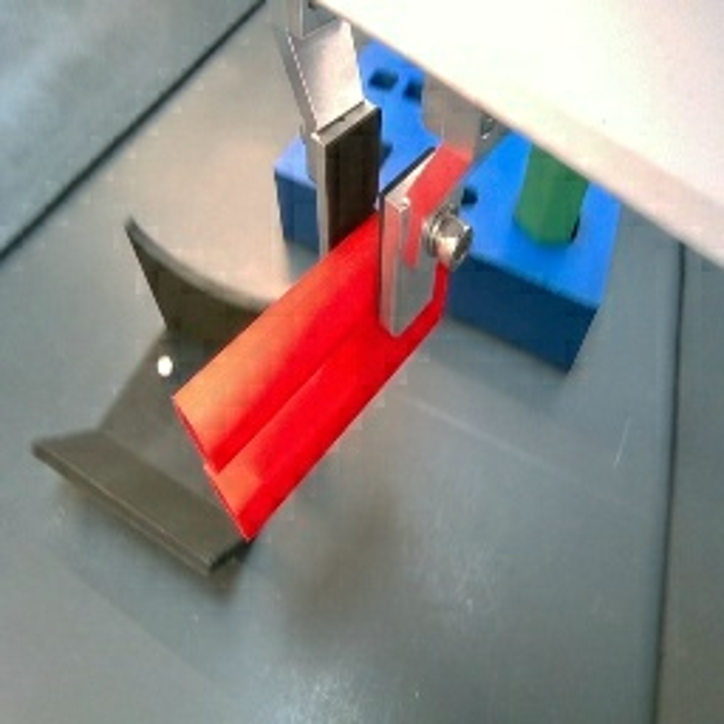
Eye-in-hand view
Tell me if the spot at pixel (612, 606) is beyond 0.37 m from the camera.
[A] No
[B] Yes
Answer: A
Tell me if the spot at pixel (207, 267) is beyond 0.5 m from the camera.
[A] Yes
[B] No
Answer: B
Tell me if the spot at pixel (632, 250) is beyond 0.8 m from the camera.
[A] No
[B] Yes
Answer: A
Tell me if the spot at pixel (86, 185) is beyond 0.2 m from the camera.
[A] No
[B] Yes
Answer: B
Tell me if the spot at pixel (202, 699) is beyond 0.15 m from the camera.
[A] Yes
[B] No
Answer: A
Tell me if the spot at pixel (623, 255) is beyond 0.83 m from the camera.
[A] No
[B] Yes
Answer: A
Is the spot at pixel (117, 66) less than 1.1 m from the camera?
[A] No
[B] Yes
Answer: B
